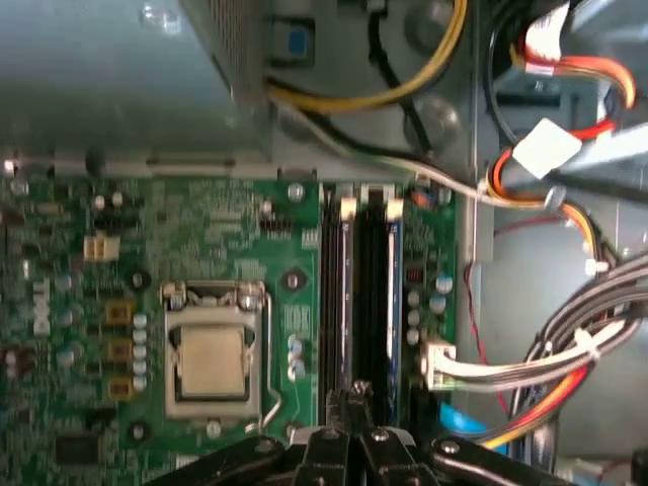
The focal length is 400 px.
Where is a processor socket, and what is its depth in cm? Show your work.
Position in the image: (215, 333)
Endpoints: (214, 281), (214, 416)
Span in pixels = 416 − 281 = 135 px
Actual span ≈ 6.5 cm
Depth = focal length × actual span ÷ span in pixels = 400 × 6.5 ÷ 135 = 19.3 cm
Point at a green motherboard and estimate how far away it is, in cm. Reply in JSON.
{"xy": [163, 328], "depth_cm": 19.2}
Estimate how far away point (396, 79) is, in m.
0.205
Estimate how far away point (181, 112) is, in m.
0.119
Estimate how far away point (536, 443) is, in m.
0.152
